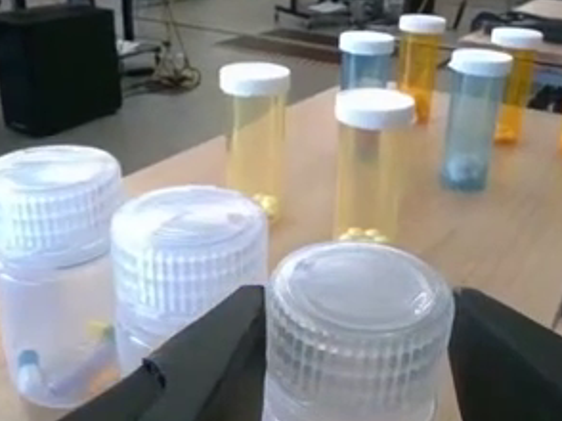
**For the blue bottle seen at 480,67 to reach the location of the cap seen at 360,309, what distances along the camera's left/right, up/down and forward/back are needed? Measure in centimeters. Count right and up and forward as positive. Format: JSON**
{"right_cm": -6.6, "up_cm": -7.8, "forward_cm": -17.0}

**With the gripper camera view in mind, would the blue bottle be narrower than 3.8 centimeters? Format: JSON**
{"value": true}

